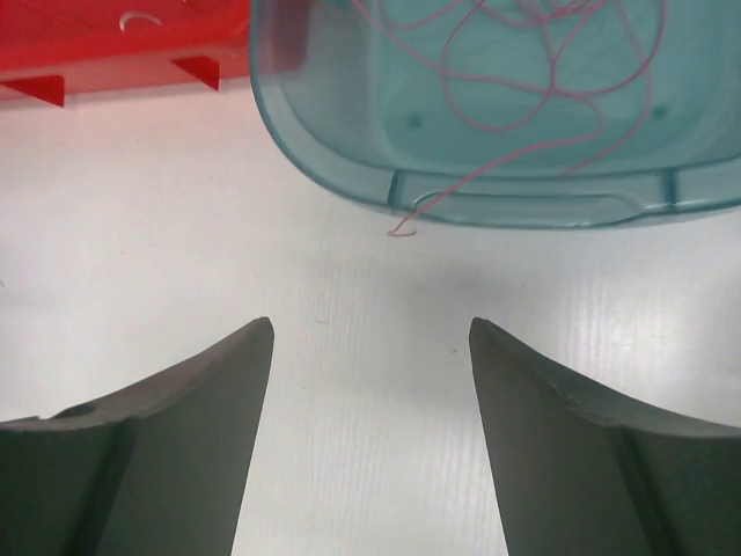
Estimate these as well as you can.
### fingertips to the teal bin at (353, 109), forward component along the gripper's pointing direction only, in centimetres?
18.4 cm.

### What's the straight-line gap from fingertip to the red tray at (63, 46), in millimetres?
262 mm.

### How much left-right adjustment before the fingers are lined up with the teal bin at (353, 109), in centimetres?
Left by 1.0 cm.

